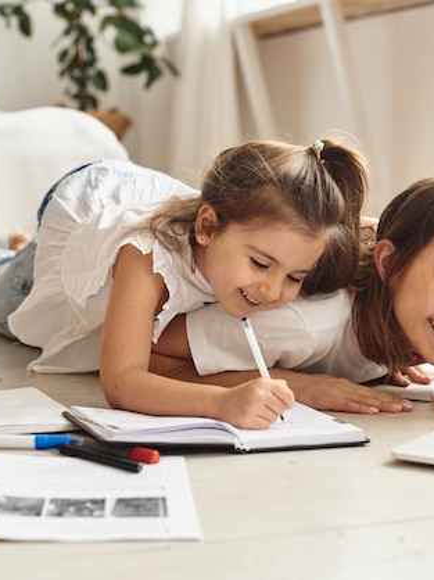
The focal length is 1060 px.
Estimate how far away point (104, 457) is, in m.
1.042
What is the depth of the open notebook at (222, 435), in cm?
115.1
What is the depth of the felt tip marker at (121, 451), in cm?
106.1
